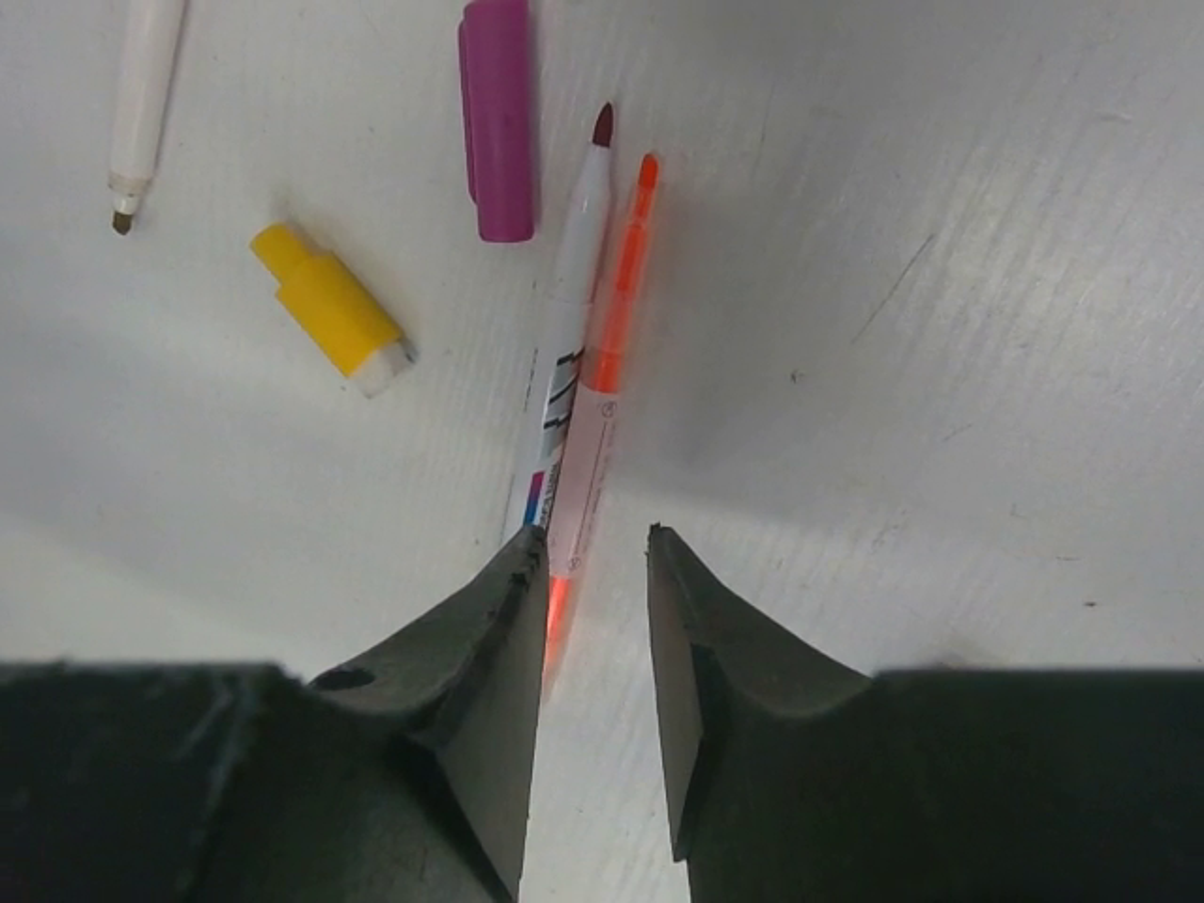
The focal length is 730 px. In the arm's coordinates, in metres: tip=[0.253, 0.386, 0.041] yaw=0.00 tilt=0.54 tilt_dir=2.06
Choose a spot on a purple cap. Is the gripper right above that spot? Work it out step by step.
Purple cap: pixel (495, 29)
Going straight down, the gripper lands at: (623, 498)
Offset right in the picture ≈ -0.021 m
Offset up in the picture ≈ 0.093 m
Picture right, in the arm's axes = (cos(yaw), sin(yaw)) = (cos(0.00), sin(0.00)) = (1.000, 0.000)
Picture up, in the arm's axes = (-sin(yaw), cos(yaw)) = (0.000, 1.000)
Move = offset right × picture right + offset up × picture up = -0.021 × (1.000, 0.000) + 0.093 × (0.000, 1.000) = (-0.021, 0.093) m
Goal = tip + move = (0.253, 0.386) + (-0.021, 0.093) = (0.232, 0.479) m
Distance to move = √((-0.021)² + 0.093²) = 0.095 m
Lined up (within 0.02 m)? 0.095 ≥ 0.02, so no
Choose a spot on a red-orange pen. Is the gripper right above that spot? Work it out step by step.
Red-orange pen: pixel (595, 409)
Going straight down, the gripper lands at: (623, 498)
Offset right in the picture ≈ -0.005 m
Offset up in the picture ≈ 0.023 m
Picture right, in the arm's axes = (cos(yaw), sin(yaw)) = (cos(0.00), sin(0.00)) = (1.000, 0.000)
Picture up, in the arm's axes = (-sin(yaw), cos(yaw)) = (0.000, 1.000)
Move = offset right × picture right + offset up × picture up = -0.005 × (1.000, 0.000) + 0.023 × (0.000, 1.000) = (-0.005, 0.023) m
Goal = tip + move = (0.253, 0.386) + (-0.005, 0.023) = (0.248, 0.409) m
Distance to move = √((-0.005)² + 0.023²) = 0.024 m
Lined up (within 0.02 m)? 0.024 ≥ 0.02, so no
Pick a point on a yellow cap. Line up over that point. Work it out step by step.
Yellow cap: pixel (320, 290)
Going straight down, the gripper lands at: (623, 498)
Offset right in the picture ≈ -0.065 m
Offset up in the picture ≈ 0.046 m
Picture right, in the arm's axes = (cos(yaw), sin(yaw)) = (cos(0.00), sin(0.00)) = (1.000, 0.000)
Picture up, in the arm's axes = (-sin(yaw), cos(yaw)) = (0.000, 1.000)
Move = offset right × picture right + offset up × picture up = -0.065 × (1.000, 0.000) + 0.046 × (0.000, 1.000) = (-0.065, 0.046) m
Goal = tip + move = (0.253, 0.386) + (-0.065, 0.046) = (0.188, 0.432) m
Distance to move = √((-0.065)² + 0.046²) = 0.080 m
Lined up already (within 0.02 m)? 0.080 ≥ 0.02, so no
